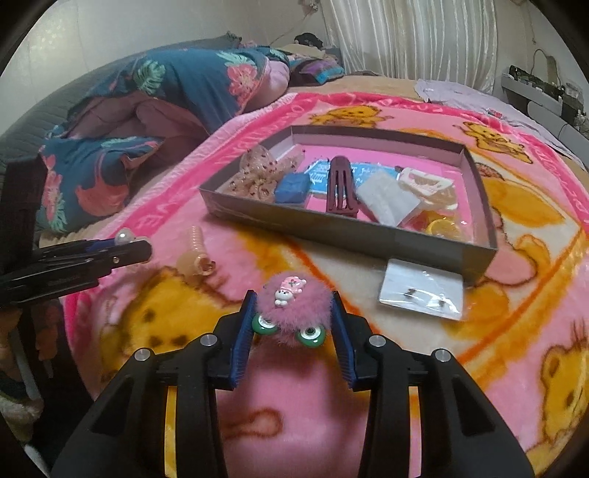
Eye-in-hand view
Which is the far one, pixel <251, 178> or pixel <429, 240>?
Pixel <251, 178> lies farther out.

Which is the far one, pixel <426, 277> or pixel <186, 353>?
Pixel <426, 277> lies farther out.

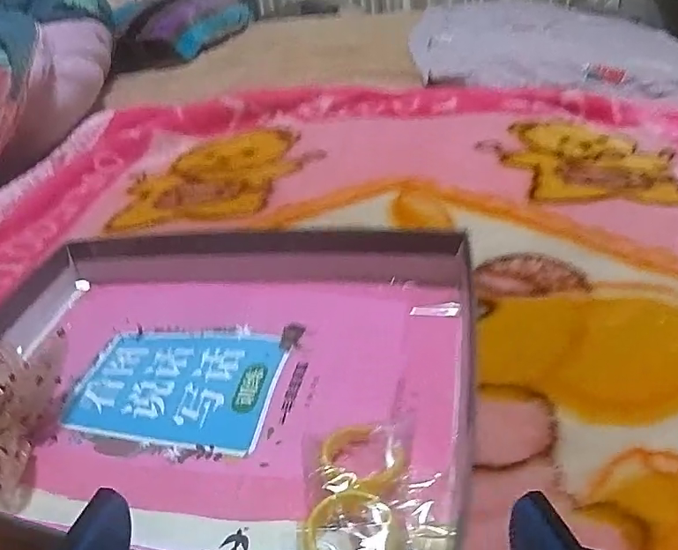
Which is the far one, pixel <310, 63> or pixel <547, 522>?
Pixel <310, 63> lies farther out.

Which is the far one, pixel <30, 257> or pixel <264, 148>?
Pixel <264, 148> lies farther out.

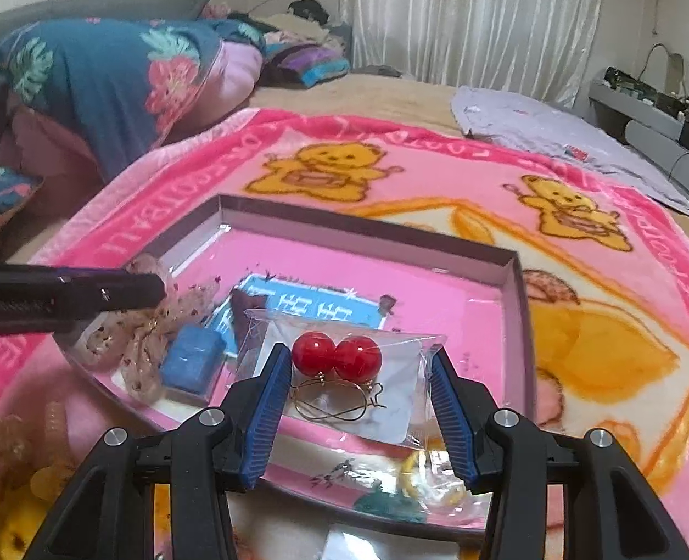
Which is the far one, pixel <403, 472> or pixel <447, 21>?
Pixel <447, 21> lies farther out.

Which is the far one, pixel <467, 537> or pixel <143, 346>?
Pixel <143, 346> lies farther out.

